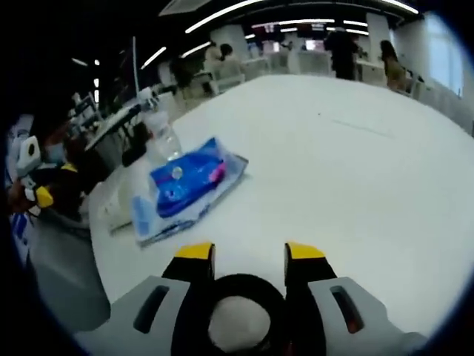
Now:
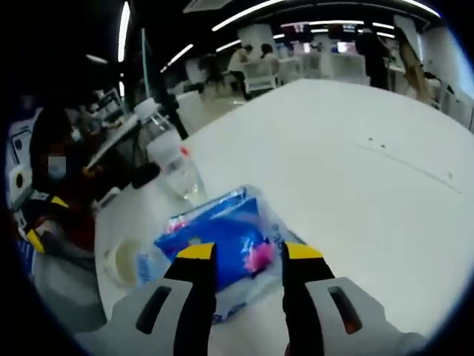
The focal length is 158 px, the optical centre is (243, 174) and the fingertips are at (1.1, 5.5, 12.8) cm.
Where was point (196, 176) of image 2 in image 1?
[177, 142]
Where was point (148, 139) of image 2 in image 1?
[145, 115]
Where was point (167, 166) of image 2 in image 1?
[157, 133]
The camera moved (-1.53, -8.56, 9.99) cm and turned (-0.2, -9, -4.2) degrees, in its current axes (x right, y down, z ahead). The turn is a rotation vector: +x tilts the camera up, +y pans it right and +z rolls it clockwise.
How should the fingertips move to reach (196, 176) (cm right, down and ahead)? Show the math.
Match in image 1: (177, 142)
Lens distortion: too large to triangulate
Depth by eye: about 24.6 cm
Right of the camera: about -7.5 cm
Down from the camera: about 0.2 cm
From the fingertips = (right, down, depth) - fingertips = (-7.5, 0.2, 24.6) - (1.1, 5.5, 12.8) = (-8.6, -5.3, 11.8) cm
Is that point where the fingertips would close? no
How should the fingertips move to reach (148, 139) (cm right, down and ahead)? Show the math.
Match in image 1: (145, 115)
Lens distortion: too large to triangulate
Depth by eye: about 18.9 cm
Right of the camera: about -13.3 cm
Down from the camera: about -5.0 cm
From the fingertips = (right, down, depth) - fingertips = (-13.3, -5.0, 18.9) - (1.1, 5.5, 12.8) = (-14.4, -10.5, 6.1) cm
Is that point where the fingertips would close? no
